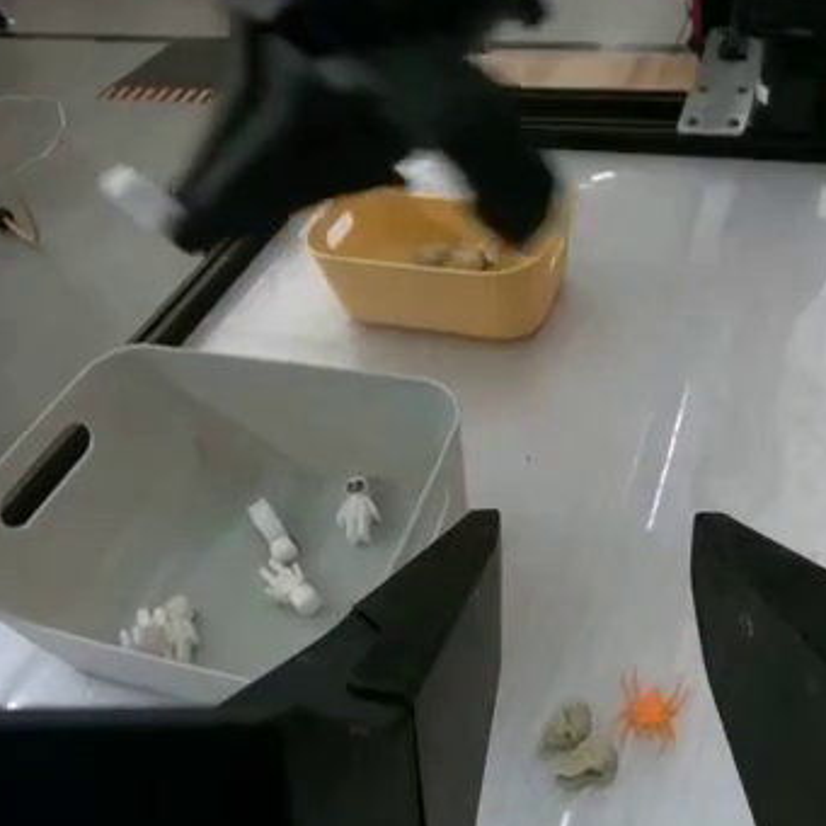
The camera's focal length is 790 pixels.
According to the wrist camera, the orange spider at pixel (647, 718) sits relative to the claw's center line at 0.165 m down.
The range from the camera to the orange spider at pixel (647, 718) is 0.310 m.
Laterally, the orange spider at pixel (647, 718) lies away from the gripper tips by 0.037 m right.
